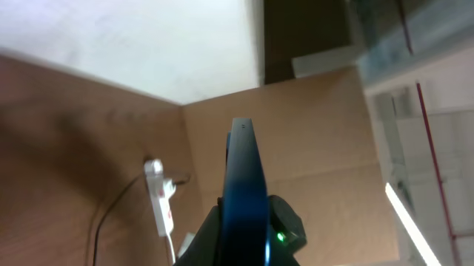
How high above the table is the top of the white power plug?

5.5 centimeters

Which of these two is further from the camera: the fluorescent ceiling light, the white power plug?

The fluorescent ceiling light

